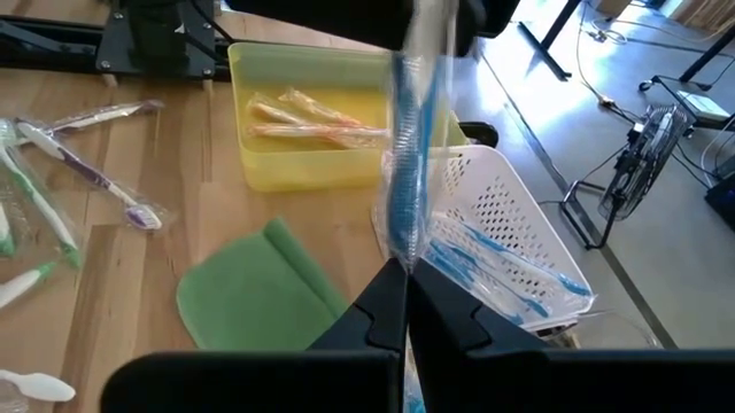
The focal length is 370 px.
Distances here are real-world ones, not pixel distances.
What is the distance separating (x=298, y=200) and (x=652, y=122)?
1.703m

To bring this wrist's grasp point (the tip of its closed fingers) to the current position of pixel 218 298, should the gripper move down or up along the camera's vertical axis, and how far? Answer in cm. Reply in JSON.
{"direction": "down", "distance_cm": 6.0}

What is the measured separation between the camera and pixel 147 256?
1.058ft

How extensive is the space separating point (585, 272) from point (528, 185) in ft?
1.607

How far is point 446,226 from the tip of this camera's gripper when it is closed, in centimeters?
28.0

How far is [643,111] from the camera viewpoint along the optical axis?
264.9cm

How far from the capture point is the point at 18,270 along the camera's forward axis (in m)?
0.290

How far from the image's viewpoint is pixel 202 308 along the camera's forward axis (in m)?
0.305

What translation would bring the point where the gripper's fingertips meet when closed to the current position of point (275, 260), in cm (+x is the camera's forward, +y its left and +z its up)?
(22.9, 10.1, -3.2)

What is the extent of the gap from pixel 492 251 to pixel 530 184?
1.662m

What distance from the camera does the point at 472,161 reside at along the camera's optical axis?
0.412m

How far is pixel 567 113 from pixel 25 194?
104.18 inches

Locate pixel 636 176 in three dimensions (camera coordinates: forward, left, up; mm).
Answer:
(1557, -1104, 125)

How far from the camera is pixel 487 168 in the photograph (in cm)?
41.3

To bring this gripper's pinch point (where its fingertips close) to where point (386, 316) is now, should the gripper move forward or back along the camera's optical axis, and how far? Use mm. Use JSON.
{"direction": "back", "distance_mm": 41}

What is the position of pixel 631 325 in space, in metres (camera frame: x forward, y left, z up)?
(1.497, -1.039, -0.486)

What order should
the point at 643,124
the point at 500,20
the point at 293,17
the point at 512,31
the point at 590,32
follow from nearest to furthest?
the point at 293,17, the point at 500,20, the point at 643,124, the point at 512,31, the point at 590,32

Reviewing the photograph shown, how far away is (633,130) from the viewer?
61.77 inches

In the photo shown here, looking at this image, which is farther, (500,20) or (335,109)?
(335,109)

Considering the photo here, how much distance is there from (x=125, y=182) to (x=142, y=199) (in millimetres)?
26

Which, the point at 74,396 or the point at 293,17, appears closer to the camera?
the point at 293,17

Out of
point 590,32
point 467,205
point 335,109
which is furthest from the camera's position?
point 590,32

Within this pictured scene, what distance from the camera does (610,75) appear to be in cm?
290.2

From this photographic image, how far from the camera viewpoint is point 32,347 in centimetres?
26.3

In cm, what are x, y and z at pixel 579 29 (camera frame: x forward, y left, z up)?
(328.7, -182.1, 157.5)

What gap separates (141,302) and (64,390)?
0.072 meters

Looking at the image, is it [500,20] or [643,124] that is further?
[643,124]
